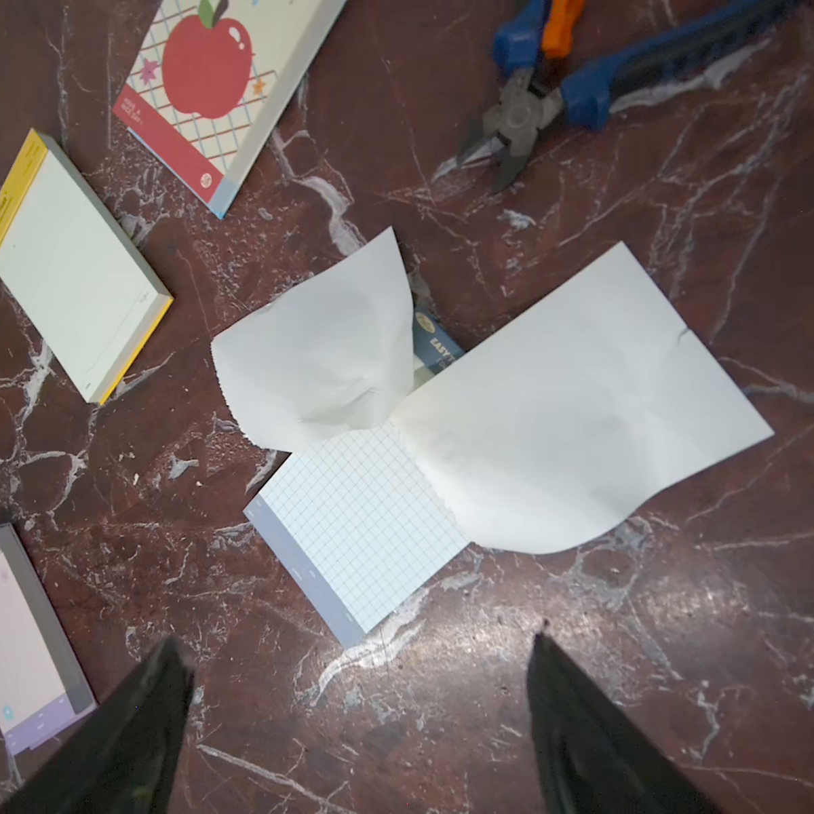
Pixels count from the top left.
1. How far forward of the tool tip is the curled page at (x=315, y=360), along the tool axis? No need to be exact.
16 centimeters
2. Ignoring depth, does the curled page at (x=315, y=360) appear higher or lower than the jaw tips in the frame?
higher
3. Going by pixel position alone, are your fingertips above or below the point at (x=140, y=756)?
above
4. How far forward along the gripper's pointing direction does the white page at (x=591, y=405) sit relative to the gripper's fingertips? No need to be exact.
12 centimeters
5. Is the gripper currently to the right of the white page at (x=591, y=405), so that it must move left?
nope
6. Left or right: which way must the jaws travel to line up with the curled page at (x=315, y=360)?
left
